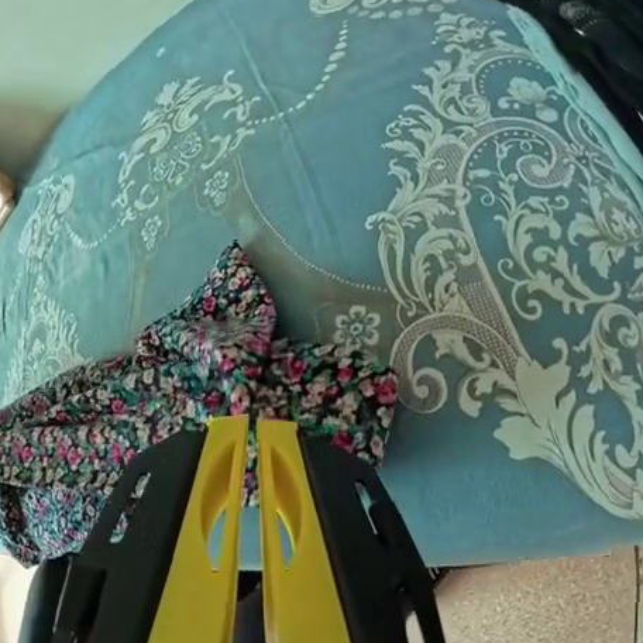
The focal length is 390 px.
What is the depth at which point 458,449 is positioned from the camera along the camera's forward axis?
8.68 inches

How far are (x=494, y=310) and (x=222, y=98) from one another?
0.409 metres

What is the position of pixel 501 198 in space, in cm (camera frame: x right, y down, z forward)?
(12.2, -8.8, 26.0)

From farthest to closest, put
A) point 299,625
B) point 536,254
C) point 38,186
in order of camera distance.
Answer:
point 38,186
point 536,254
point 299,625

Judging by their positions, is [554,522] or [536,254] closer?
[554,522]

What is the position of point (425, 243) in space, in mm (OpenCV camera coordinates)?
(71, -55, 276)

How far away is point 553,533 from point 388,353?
15.0cm

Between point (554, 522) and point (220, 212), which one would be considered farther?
point (220, 212)

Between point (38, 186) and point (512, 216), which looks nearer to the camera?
point (512, 216)

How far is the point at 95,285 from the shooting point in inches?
18.75

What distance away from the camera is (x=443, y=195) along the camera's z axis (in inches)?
11.04

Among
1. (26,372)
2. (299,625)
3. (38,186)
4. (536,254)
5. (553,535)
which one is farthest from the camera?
(38,186)

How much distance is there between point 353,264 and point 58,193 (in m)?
0.645

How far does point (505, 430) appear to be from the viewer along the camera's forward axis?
21.2 cm

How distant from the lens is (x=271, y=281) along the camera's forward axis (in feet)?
1.084

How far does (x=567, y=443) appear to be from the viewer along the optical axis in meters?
0.194

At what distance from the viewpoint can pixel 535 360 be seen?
21.8 centimetres

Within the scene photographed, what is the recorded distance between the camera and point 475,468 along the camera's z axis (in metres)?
0.212

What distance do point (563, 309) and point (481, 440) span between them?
0.302ft

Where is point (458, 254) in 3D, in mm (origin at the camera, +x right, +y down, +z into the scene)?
(91, -47, 262)

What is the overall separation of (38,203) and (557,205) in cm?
86.7

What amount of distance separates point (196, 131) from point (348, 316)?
33.6 cm

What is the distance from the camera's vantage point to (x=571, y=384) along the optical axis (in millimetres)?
203
